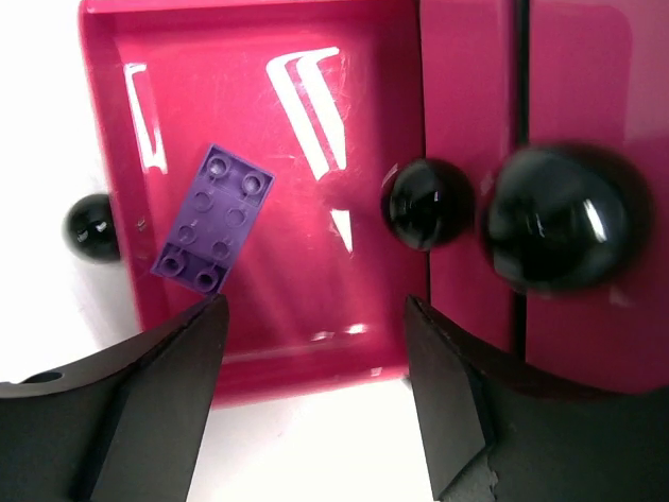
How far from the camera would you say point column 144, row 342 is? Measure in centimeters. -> 9.6 centimeters
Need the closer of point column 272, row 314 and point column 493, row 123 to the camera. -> point column 493, row 123
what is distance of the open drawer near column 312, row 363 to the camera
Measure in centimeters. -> 21.1 centimeters
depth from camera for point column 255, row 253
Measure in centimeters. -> 21.4 centimeters
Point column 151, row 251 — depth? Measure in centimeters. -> 19.3 centimeters
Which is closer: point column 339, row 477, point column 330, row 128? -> point column 330, row 128
